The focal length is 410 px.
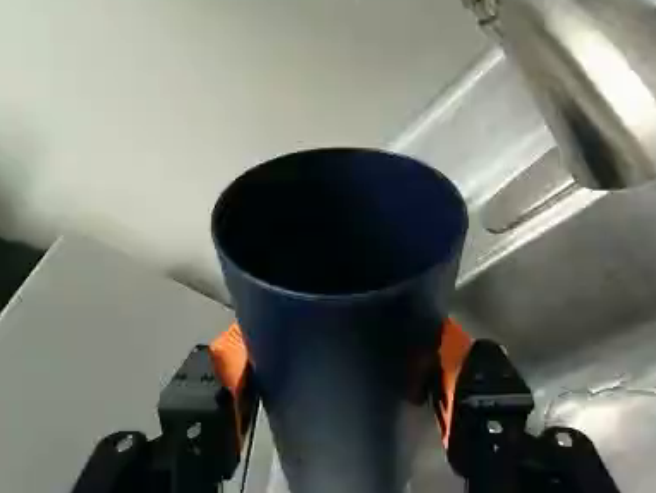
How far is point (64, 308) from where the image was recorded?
445 mm

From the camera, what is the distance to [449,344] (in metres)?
0.15

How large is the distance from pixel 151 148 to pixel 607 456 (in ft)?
1.98

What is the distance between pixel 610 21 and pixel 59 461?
0.48 m

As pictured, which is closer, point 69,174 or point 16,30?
point 16,30

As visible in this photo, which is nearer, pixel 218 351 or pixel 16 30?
pixel 218 351

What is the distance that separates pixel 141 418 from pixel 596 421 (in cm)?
48.0

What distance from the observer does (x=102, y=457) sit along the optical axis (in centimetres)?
11.7

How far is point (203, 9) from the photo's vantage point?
0.40 meters

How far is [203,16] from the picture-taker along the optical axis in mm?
401

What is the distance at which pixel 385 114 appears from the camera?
0.46m

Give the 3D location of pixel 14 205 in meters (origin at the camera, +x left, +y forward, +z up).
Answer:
(0.424, 0.568, 0.056)

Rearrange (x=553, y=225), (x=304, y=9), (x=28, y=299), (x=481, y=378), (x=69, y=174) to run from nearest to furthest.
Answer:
(x=481, y=378)
(x=553, y=225)
(x=304, y=9)
(x=28, y=299)
(x=69, y=174)

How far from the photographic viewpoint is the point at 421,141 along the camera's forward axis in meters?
0.45

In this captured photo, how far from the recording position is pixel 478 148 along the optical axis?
1.461 ft

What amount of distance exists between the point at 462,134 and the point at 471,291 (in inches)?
6.61

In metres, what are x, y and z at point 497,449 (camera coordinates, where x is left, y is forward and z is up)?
(-0.048, 0.115, -0.058)
